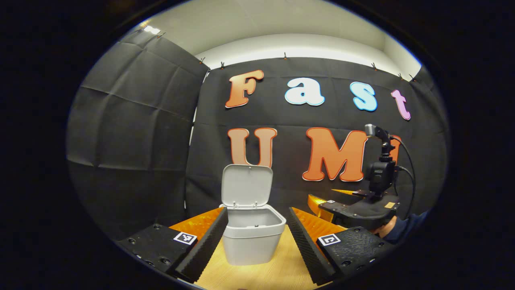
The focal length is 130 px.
[request] 30 cm of clearance, enough for the lid at [246, 178]? Write 1 for yes and 0 for no.
[reply] 1
[request] Camera-to-lid at [246, 178] range?
[reply] Roughly 54.4 cm.
